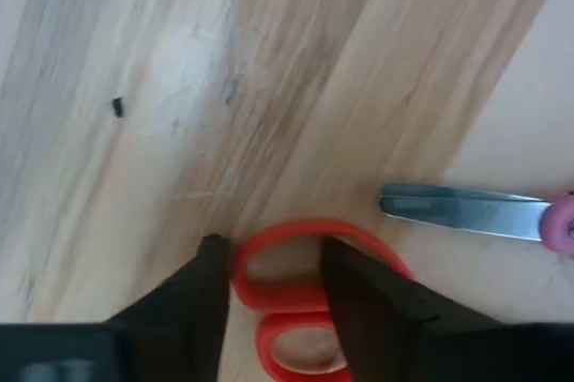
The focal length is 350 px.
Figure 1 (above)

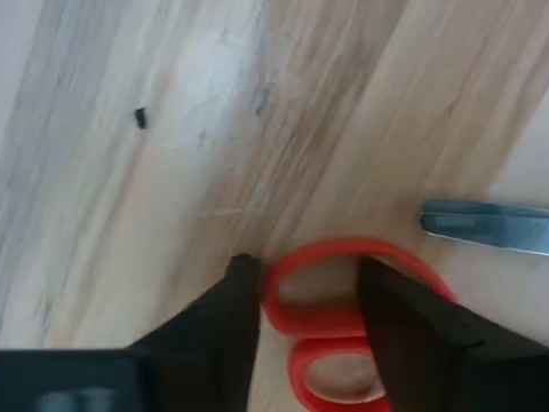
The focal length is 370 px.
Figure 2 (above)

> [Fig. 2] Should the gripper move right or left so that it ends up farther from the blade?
left
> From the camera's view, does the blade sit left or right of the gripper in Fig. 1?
right
